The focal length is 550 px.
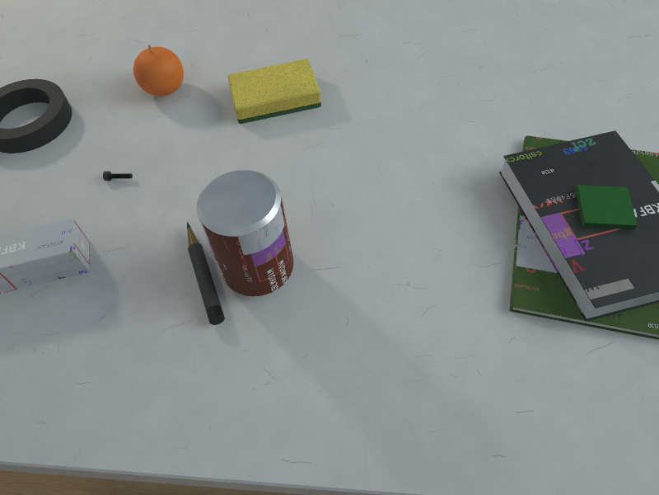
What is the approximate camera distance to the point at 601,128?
0.653m

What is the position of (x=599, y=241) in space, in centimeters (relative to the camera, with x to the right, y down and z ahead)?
(25.5, -0.6, 52.1)

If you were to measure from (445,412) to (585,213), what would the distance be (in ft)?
0.773

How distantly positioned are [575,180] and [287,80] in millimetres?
361

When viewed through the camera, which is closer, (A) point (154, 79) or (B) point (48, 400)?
(B) point (48, 400)

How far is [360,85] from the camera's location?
721 millimetres

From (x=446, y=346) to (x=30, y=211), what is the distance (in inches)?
18.98

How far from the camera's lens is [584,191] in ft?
1.793

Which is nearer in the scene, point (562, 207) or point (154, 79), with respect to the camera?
point (562, 207)

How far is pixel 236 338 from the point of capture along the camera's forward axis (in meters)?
0.522

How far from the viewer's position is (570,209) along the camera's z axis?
1.783 ft

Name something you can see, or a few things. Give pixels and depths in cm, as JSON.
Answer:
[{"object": "can", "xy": [247, 231], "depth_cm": 45.9}, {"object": "tile", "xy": [605, 207], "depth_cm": 53.4}, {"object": "marker", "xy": [204, 280], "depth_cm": 54.4}]

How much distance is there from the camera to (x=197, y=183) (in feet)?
2.093

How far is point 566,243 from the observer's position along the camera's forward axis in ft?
1.710

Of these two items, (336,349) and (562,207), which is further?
(562,207)

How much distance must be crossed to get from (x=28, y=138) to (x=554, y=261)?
618 mm

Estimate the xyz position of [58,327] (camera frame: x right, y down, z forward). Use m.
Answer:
(-0.265, 0.079, 0.539)

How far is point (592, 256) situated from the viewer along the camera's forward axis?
20.12 inches
